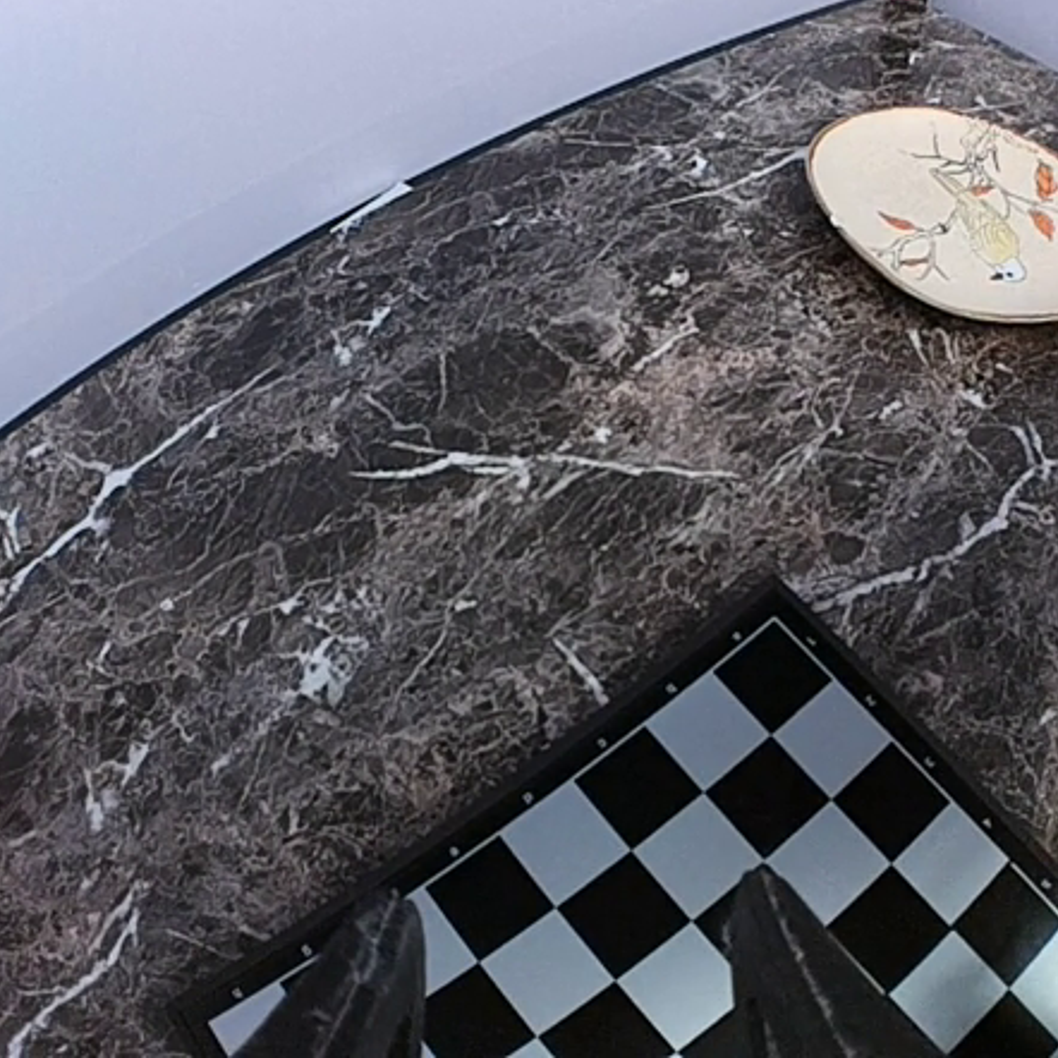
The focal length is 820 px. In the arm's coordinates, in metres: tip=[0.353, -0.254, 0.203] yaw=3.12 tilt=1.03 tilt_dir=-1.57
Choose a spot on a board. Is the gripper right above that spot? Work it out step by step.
Board: at (570, 901)
Going straight down, the gripper lands at: (604, 961)
Error right in the picture ≈ -0.010 m
Error up in the picture ≈ 0.021 m
Picture right, in the arm's axes = (cos(yaw), sin(yaw)) = (cos(3.12), sin(3.12)) = (-1.000, 0.022)
Picture up, in the arm's axes = (-sin(yaw), cos(yaw)) = (-0.022, -1.000)
Move = error right × picture right + error up × picture up = -0.010 × (-1.000, 0.022) + 0.021 × (-0.022, -1.000) = (0.010, -0.021) m
Goal = tip + move = (0.353, -0.254) + (0.010, -0.021) = (0.363, -0.275) m
Distance to move = √(0.010² + (-0.021)²) = 0.023 m
Lined up (within 0.02 m)? 0.023 ≥ 0.02, so no
